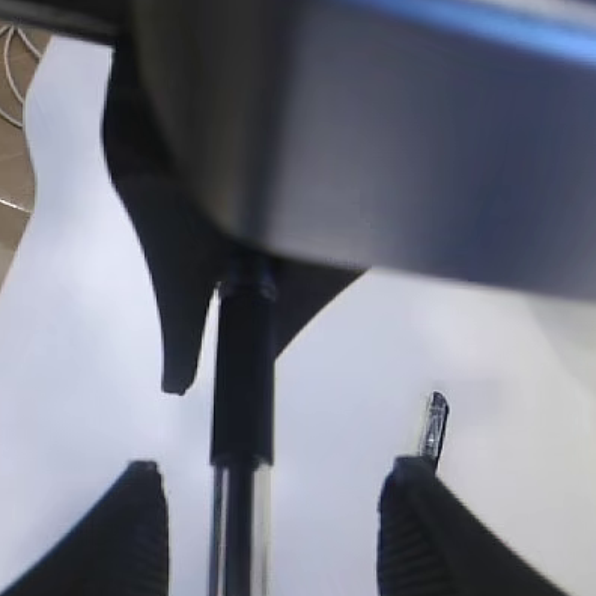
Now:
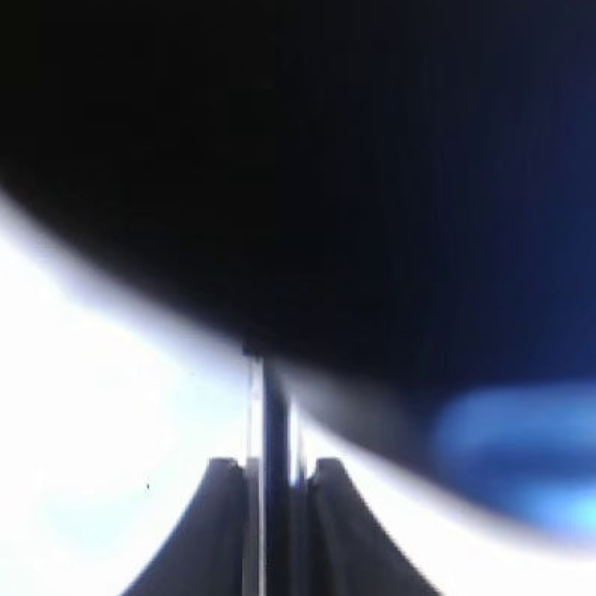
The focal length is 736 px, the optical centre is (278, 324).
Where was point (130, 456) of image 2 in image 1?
out of view
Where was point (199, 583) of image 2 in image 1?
on the gripper
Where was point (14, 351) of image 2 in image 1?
out of view
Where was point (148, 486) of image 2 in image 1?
out of view
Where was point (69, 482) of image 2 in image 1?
out of view
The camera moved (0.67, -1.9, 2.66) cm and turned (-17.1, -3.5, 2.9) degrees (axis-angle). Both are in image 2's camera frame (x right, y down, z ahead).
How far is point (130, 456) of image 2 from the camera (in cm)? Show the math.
Match in image 1: out of view, so can't triangulate
Depth by eye ≈ 36.0 cm
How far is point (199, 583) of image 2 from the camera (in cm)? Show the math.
Match in image 1: it moves with the camera, so can't triangulate
Depth by eye ≈ 8.1 cm
